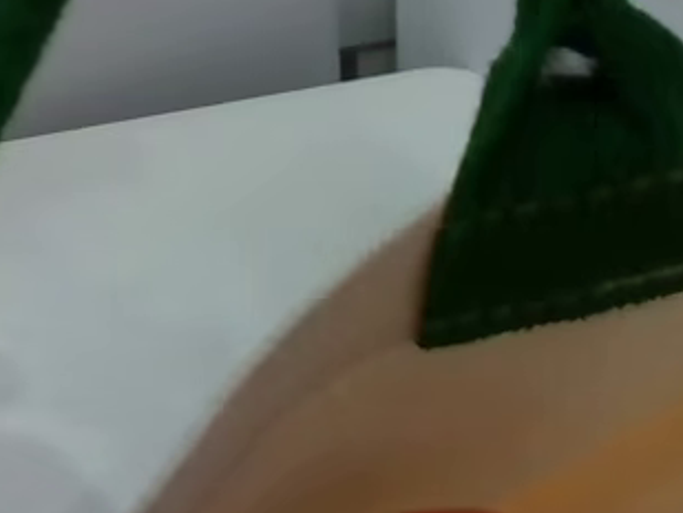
How much distance separates the camera from point (25, 337)?
About 0.623 metres
How far is point (36, 275) located from point (49, 200)?
About 0.095 metres
Give the depth of point (49, 200) relative to the camera.
About 0.766 metres
Report the depth value at point (138, 118).
About 0.879 metres
how far away is point (235, 319) from the camera in this shot
About 0.632 metres
Tell me the distance from the camera to point (277, 118).
About 0.867 metres
